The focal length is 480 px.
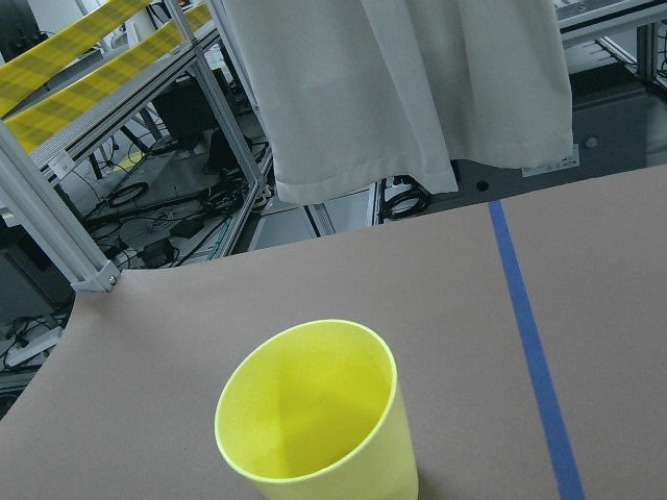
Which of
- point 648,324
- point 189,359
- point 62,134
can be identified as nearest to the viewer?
point 648,324

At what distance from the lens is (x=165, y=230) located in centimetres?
245.2

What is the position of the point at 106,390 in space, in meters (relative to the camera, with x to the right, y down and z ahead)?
(-0.180, 0.110, 0.385)

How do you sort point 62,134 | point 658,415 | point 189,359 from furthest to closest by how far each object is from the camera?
point 62,134
point 189,359
point 658,415

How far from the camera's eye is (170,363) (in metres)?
0.384

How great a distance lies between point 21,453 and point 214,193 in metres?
2.344

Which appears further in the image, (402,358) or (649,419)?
(402,358)

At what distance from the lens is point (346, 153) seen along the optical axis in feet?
3.429

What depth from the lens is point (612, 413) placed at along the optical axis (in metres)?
0.238

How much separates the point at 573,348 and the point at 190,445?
0.242 meters

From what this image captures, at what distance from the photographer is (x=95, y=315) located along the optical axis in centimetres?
47.2

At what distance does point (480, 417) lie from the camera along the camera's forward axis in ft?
0.848

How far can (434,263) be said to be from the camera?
371 millimetres

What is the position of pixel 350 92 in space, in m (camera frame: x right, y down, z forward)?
(0.034, -0.320, 0.969)

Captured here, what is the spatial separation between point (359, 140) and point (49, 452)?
0.823 m

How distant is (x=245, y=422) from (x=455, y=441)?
0.112 m

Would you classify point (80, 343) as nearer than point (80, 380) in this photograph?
No

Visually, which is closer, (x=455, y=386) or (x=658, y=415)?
(x=658, y=415)

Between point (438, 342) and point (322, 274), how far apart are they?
0.132m

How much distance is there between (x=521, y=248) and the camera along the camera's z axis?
1.161 feet

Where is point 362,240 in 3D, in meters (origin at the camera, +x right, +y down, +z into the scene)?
(0.025, -0.011, 0.429)

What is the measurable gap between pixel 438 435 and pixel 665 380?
0.117m

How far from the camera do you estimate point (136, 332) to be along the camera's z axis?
1.414 feet
